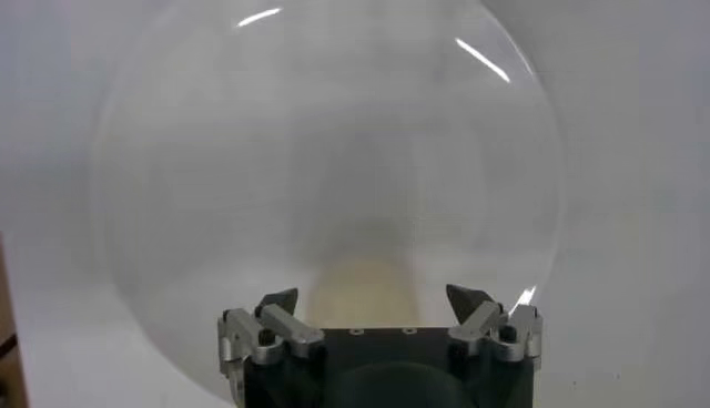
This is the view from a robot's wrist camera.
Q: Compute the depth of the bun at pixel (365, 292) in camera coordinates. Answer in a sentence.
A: I'd estimate 267 mm.
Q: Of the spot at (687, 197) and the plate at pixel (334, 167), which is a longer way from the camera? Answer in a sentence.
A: The spot at (687, 197) lies farther out.
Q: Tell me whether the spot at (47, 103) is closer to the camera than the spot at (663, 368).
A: yes
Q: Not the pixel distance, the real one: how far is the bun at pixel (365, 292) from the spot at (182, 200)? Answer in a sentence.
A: It comes to 141 mm.
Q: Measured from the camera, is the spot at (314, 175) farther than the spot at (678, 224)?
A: no
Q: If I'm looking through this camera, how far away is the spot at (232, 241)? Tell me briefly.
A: About 250 mm.
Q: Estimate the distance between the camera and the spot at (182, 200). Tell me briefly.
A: 241 mm from the camera.
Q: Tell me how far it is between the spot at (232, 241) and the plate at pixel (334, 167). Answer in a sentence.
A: My estimate is 87 mm.
